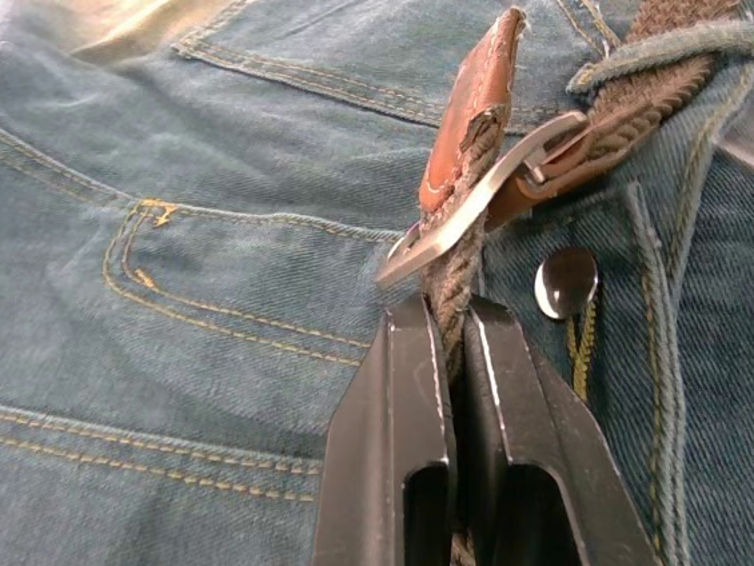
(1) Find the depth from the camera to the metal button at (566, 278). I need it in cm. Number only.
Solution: 10.8
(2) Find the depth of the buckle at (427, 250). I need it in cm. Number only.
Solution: 8.6
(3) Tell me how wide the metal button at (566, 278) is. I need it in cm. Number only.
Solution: 1.2
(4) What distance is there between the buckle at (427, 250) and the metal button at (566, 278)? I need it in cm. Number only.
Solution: 3.8
